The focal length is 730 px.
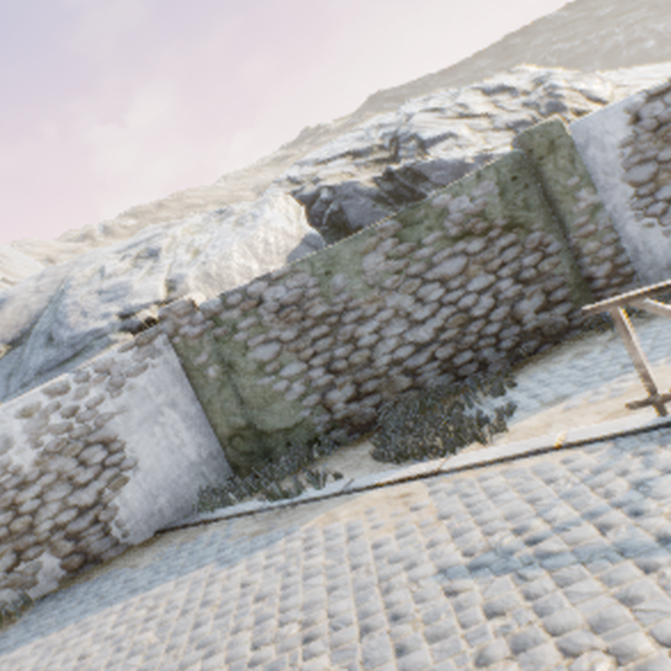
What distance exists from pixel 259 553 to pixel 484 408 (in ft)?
12.1

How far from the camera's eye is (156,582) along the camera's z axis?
9.29 metres

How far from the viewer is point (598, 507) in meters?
6.26

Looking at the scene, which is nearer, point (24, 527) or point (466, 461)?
point (466, 461)

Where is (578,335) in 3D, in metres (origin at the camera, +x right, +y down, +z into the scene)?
(3.70, -0.02, 11.94)

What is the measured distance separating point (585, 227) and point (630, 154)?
4.39 feet

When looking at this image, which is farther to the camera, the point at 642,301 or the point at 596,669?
the point at 642,301

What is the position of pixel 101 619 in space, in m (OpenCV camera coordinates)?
(-2.90, 3.48, 8.86)

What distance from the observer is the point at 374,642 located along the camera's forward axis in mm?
5696

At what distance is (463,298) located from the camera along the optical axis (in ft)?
38.8

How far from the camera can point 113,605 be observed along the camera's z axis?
9.17m

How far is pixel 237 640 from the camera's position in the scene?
6.72 m

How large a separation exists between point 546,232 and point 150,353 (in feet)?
21.5

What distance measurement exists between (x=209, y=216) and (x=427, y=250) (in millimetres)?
7546

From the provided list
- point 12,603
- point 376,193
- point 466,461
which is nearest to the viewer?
point 466,461

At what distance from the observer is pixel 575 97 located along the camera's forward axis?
19.5 meters

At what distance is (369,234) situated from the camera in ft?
38.4

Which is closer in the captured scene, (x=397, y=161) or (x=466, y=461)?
(x=466, y=461)

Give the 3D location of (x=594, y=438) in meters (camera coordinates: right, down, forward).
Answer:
(2.48, 0.99, 7.55)

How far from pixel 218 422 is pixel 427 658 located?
715 cm

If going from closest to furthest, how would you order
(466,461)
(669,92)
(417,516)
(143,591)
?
(417,516) → (466,461) → (143,591) → (669,92)

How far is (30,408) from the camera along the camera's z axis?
11197mm

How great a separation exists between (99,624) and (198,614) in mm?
1844
